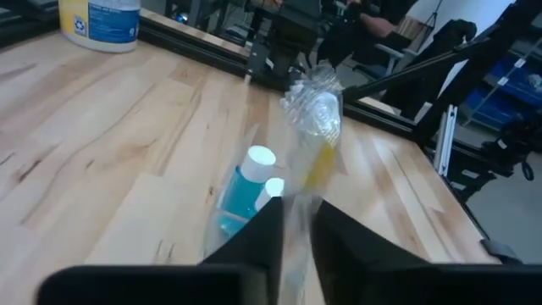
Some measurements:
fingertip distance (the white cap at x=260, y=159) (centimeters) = 10.3
